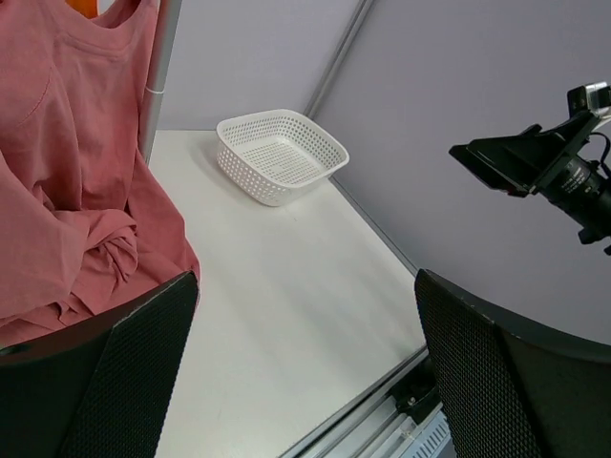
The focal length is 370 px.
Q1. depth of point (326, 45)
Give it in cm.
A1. Estimated at 100.2 cm.

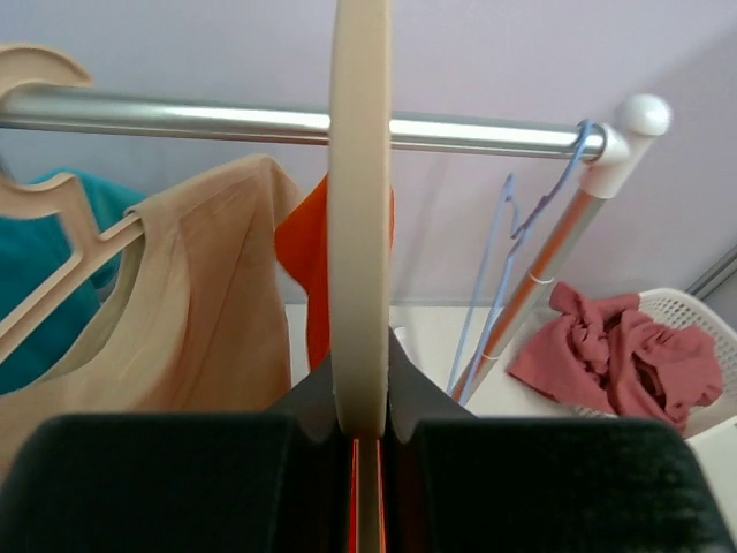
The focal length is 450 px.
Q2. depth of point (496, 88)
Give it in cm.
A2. Estimated at 53.3 cm.

